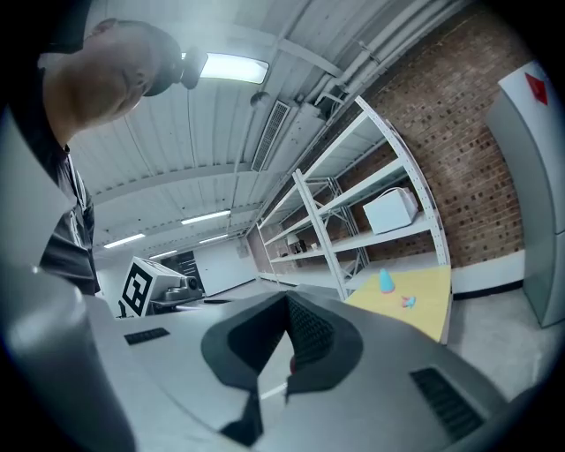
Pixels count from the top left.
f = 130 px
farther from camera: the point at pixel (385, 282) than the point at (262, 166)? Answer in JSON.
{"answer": false}
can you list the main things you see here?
there's a gripper with dark fingers, a person in a cap, white shelving, a microwave-like white box, a yellow surface with a blue cone-shaped item and small colourful bits, a brick wall, ceiling lights, a black-and-white marker cube and a grey cabinet.
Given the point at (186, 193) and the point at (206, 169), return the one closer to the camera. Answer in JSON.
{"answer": "point at (206, 169)"}
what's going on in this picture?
a wide, tilted view from behind a gripper shows a person in a cap at the upper left, in a workshop-like room with white shelves along a brick wall.
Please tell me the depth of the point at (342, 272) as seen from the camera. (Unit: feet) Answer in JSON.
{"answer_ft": 4.5}
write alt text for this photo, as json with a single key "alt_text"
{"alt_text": "tilted fisheye view over a gripper in a room with white shelves, a brick wall and a person leaning in at the upper left"}
